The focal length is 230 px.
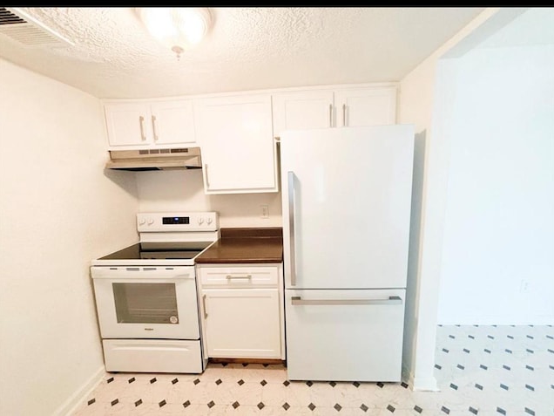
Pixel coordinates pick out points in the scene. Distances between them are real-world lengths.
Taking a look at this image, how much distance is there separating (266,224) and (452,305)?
6.20 ft

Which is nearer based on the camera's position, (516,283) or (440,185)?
(440,185)

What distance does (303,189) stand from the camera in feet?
4.75

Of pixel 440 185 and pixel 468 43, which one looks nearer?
pixel 468 43

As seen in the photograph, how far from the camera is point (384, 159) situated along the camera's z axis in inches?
54.9

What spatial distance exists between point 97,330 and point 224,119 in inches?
74.2

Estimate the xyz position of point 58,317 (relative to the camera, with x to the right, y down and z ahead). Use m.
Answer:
(-1.40, 0.70, 1.49)

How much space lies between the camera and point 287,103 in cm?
180

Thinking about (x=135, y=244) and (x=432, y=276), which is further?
(x=135, y=244)

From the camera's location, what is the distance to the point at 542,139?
1.87 metres

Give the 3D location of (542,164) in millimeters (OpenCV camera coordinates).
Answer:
(2165, -356, 1896)

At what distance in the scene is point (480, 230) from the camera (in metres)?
2.02

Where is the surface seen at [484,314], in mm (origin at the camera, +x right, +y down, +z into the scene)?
(1921, 984, 2149)

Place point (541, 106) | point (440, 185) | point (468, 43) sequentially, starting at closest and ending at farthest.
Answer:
point (468, 43) → point (440, 185) → point (541, 106)

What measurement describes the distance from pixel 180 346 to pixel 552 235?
3183 mm

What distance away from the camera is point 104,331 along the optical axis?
5.72ft

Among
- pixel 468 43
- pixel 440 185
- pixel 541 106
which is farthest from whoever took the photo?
pixel 541 106

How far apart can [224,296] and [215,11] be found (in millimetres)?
1657

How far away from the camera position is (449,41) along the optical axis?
1.22 m

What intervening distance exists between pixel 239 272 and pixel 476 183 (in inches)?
82.2

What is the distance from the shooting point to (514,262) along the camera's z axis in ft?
6.69

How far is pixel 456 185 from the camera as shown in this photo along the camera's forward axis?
197 centimetres

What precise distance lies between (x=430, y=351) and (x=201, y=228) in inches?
79.3
